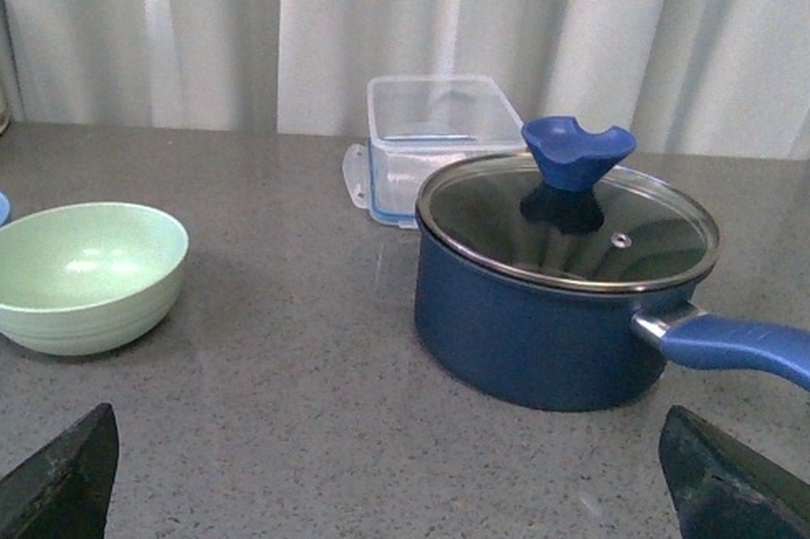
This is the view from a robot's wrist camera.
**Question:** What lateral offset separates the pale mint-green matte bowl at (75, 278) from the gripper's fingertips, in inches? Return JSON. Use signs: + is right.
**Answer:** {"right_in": -7.3}

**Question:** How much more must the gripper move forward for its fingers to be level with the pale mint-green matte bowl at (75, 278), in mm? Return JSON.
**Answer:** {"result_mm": 325}

